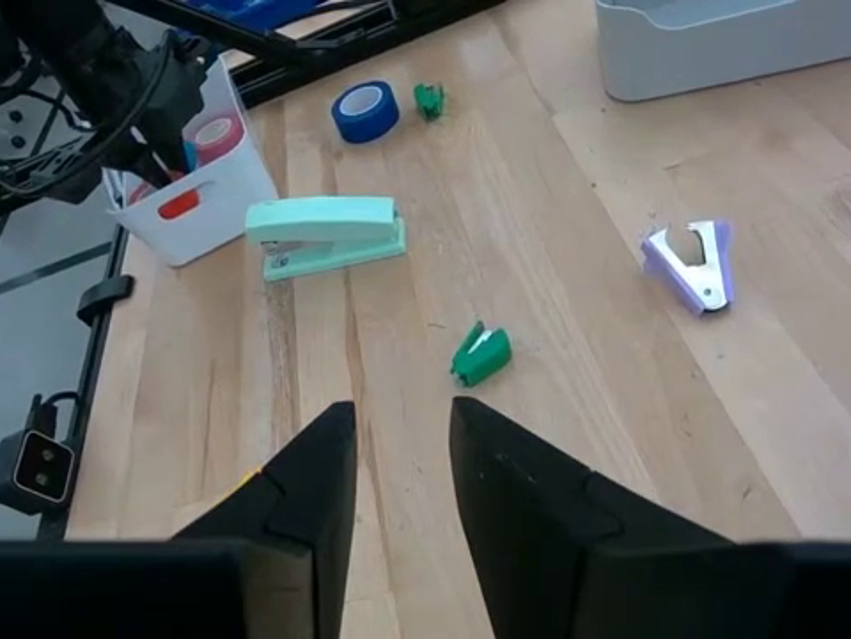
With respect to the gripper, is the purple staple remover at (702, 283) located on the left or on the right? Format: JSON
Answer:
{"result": "right"}
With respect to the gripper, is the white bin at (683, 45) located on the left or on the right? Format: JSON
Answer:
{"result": "right"}
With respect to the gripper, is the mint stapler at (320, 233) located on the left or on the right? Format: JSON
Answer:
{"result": "left"}
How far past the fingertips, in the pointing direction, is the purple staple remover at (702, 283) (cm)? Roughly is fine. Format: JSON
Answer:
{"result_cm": 21}
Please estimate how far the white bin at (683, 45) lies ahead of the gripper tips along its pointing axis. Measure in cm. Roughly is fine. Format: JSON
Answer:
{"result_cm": 34}
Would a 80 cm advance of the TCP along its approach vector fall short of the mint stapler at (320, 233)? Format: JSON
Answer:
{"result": false}
